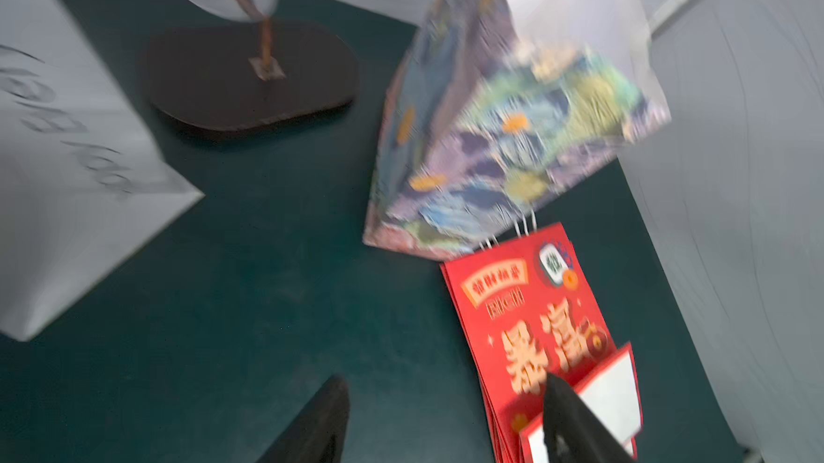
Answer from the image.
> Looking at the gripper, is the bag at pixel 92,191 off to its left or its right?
Left
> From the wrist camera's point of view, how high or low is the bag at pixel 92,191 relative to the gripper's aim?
7 millimeters up
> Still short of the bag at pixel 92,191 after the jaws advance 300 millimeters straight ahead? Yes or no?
No
